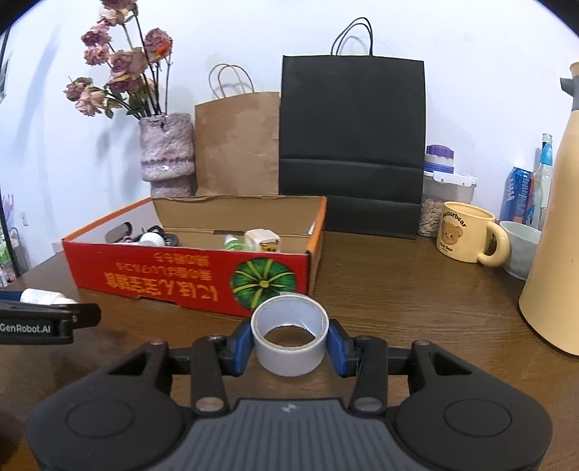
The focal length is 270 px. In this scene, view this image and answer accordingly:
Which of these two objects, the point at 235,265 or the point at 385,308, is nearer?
the point at 235,265

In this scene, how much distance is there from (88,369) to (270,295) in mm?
181

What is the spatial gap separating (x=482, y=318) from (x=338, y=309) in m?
0.165

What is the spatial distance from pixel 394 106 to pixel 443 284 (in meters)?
0.291

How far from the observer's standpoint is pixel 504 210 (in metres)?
0.461

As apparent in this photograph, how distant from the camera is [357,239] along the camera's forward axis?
0.438 meters

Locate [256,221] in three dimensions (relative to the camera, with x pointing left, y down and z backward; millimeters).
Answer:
(57, -67, -445)

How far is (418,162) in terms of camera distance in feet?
1.285

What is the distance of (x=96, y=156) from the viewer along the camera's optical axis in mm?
671

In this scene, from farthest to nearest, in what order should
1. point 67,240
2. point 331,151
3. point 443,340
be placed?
point 331,151, point 67,240, point 443,340

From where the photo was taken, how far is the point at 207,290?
243 mm

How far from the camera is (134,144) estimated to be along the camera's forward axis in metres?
0.627

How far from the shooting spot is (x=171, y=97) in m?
0.544

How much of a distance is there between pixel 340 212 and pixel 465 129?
13.65 inches

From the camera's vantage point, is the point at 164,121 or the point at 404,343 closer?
the point at 404,343

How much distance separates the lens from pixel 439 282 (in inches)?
12.12

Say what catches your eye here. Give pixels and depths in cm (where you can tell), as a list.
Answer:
- blue can (521, 195)
- black paper bag (353, 144): 41.2 cm
- brown paper bag (238, 144): 50.1 cm
- beige thermos (553, 253)
- white bowl (521, 242): 27.9 cm
- jar (439, 191): 41.0 cm

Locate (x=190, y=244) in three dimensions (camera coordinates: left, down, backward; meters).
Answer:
(0.166, -0.029, -0.425)
